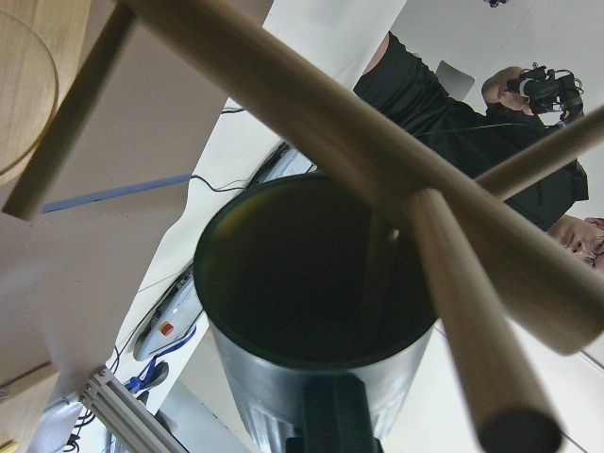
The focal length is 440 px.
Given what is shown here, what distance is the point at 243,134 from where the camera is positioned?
0.79 m

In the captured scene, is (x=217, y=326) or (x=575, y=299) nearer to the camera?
(x=575, y=299)

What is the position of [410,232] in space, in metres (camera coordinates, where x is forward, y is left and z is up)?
(0.126, -0.031, -0.001)

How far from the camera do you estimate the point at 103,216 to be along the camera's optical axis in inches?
16.71

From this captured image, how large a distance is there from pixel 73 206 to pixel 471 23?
2.17 metres

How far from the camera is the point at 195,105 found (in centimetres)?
42.5

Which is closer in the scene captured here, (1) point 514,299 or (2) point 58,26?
(1) point 514,299

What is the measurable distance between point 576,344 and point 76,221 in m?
0.40

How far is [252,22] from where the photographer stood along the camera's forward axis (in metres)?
0.14

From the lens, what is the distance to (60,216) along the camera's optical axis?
375 millimetres

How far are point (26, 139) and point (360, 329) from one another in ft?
0.83

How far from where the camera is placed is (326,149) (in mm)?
128

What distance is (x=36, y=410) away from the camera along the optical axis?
553mm

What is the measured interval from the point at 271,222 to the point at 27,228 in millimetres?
273

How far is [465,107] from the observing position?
4.759 ft

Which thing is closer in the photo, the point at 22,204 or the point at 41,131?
the point at 22,204

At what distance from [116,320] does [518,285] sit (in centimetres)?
60.0

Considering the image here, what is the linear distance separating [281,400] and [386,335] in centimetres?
5.6

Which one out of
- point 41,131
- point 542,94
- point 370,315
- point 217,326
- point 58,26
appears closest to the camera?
point 217,326

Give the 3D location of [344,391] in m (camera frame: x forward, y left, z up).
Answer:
(0.116, -0.011, -0.043)

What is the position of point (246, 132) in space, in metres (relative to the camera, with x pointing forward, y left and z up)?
(0.793, 0.101, 0.174)

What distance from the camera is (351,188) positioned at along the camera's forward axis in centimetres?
13.2

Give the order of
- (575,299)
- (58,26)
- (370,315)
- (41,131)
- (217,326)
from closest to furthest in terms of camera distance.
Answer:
1. (575,299)
2. (217,326)
3. (370,315)
4. (58,26)
5. (41,131)
